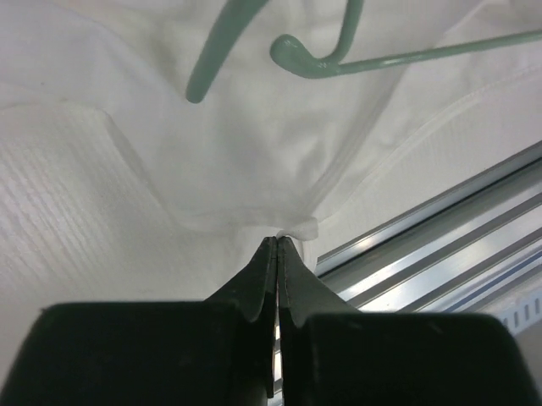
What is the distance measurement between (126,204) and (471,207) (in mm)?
221

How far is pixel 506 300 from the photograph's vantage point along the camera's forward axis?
0.864ft

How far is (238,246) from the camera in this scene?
0.180 metres

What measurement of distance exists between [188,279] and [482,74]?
8.34 inches

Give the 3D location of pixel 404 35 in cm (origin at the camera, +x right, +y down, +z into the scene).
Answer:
(7.0, -9.1, 17.7)

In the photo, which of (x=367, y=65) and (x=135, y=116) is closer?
(x=135, y=116)

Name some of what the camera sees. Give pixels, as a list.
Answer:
- white fabric [284,234]

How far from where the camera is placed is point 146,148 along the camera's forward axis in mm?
152

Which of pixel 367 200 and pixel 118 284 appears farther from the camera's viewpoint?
pixel 367 200

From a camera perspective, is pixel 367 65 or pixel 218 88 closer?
pixel 218 88

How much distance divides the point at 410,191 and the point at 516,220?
0.341 feet

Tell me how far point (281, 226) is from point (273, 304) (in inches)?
3.93

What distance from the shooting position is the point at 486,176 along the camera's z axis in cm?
22.6

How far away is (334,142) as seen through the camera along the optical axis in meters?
0.181

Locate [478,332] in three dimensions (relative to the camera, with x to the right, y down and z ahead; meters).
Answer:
(0.020, 0.013, 0.032)

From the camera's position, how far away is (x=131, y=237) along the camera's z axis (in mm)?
163

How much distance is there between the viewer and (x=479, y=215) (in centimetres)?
23.2

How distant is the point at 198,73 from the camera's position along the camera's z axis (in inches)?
5.82
